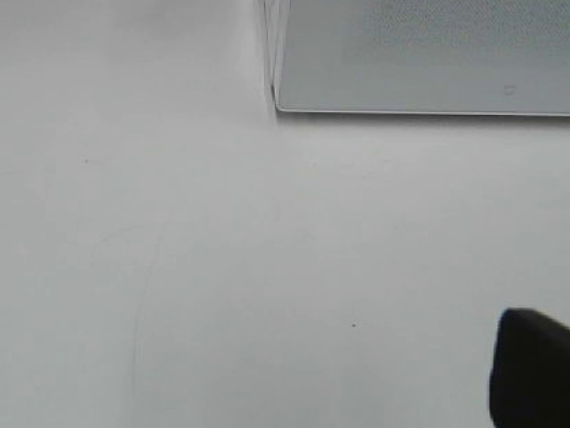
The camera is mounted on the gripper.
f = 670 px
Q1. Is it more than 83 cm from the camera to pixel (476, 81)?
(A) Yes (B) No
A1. B

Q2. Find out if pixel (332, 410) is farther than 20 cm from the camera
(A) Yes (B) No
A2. A

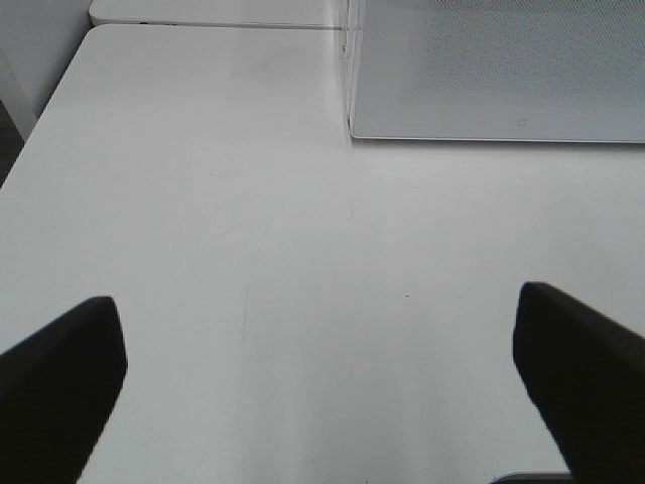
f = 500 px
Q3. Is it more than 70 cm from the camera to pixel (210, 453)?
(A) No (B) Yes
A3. A

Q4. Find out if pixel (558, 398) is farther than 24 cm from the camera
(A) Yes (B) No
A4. B

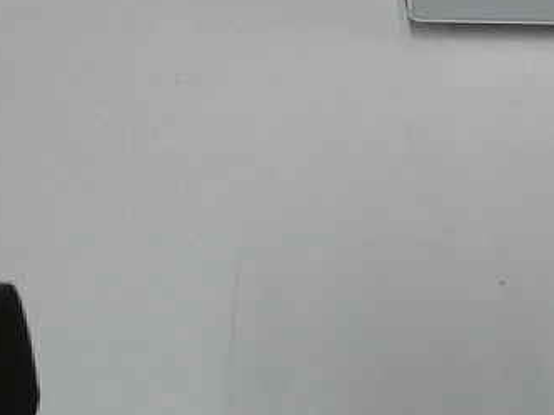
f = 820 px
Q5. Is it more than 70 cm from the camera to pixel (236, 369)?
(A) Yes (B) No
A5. B

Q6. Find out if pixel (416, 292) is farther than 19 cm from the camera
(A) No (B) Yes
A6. B

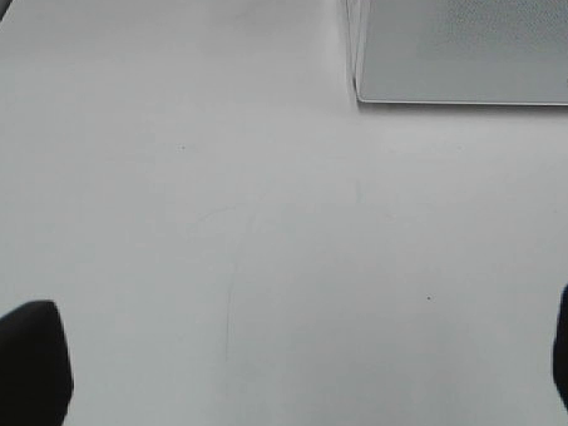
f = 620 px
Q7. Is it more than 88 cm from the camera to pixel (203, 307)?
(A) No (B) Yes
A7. A

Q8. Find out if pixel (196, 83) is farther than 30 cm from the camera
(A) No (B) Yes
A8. B

